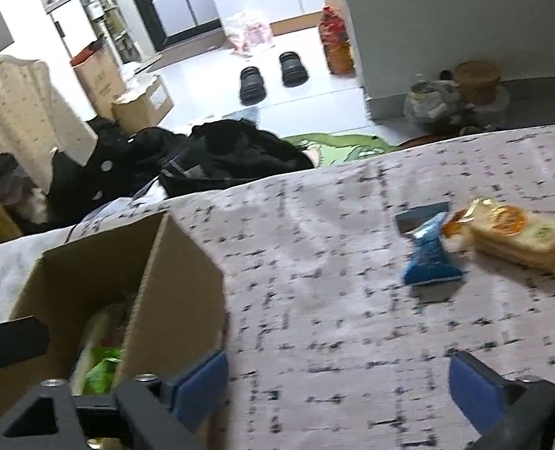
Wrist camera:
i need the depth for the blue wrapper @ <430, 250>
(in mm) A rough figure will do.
292 millimetres
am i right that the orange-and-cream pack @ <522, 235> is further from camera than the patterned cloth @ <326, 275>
No
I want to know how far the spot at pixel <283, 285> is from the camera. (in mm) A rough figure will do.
350 millimetres
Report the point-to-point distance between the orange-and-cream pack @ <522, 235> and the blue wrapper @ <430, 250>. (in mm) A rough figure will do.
69 millimetres
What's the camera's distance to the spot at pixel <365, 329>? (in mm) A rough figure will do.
297 millimetres
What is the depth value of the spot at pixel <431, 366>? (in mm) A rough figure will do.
254 millimetres
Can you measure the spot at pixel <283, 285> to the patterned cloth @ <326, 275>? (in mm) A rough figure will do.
36 millimetres
